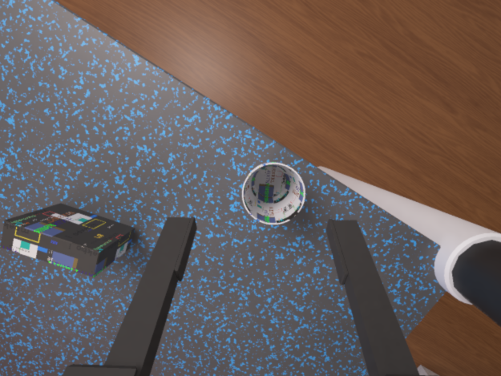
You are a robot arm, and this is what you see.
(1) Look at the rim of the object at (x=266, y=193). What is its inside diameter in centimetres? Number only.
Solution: 5.3
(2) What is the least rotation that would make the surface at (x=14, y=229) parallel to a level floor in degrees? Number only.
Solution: 1
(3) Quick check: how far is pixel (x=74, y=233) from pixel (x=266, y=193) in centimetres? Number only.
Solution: 20.2
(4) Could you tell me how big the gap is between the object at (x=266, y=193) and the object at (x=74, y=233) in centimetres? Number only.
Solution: 14.5
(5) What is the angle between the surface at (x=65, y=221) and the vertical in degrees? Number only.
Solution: 0
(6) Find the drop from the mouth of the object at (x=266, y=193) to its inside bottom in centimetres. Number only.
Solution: 7.1
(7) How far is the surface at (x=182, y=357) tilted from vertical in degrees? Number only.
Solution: 90
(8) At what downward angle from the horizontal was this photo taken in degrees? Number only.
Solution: 80
